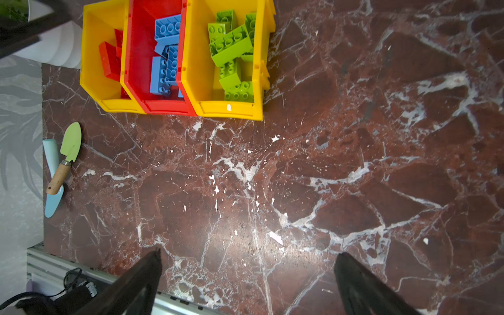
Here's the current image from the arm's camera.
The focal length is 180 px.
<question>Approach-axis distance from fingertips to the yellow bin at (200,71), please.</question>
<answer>0.262 m from the fingertips.</answer>
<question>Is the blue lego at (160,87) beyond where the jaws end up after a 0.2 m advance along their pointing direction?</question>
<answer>yes</answer>
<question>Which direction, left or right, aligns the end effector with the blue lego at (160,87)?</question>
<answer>The blue lego at (160,87)? left.</answer>
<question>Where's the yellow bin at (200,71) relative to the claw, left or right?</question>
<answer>Looks like left.</answer>
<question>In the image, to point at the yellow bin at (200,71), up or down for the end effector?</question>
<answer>Shift up.</answer>
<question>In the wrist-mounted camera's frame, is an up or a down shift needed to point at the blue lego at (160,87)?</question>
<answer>Camera frame says up.</answer>
